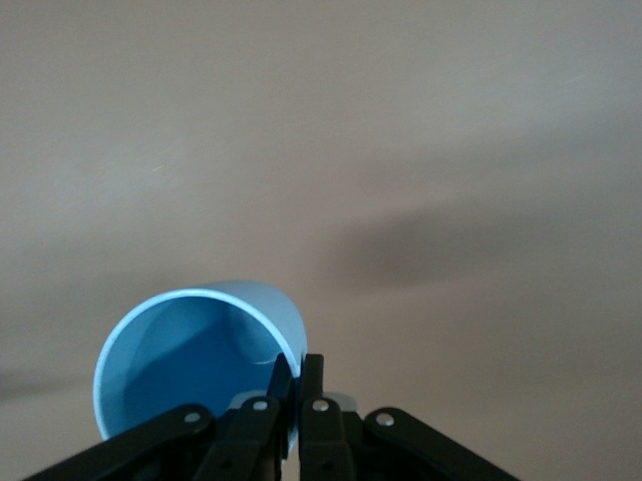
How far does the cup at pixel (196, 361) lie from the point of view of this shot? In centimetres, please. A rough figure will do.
approximately 20cm
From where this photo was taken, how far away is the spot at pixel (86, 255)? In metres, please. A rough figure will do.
approximately 0.41m
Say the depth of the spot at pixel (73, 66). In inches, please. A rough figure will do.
approximately 15in
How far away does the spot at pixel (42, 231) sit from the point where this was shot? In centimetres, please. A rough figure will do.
approximately 40cm
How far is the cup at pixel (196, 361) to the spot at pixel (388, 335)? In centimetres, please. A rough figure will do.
approximately 28cm
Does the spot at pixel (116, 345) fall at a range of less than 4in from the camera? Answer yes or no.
no
